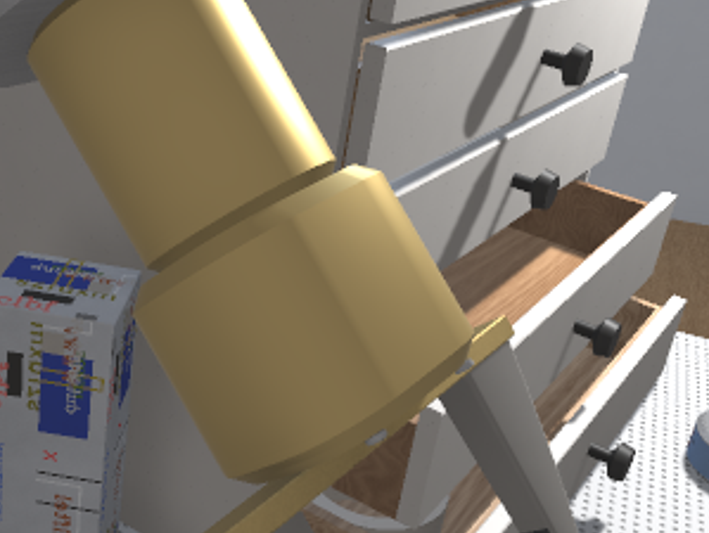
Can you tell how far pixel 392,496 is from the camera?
The camera is 577 mm from pixel 392,496.
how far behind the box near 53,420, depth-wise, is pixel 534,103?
About 152 mm.
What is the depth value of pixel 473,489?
Maybe 759 mm.
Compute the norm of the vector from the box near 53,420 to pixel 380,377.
About 384 mm apart.
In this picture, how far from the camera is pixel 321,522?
Estimated at 609 mm.
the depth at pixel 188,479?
I'd say 635 mm.
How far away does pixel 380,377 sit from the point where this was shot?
Looks like 221 mm.
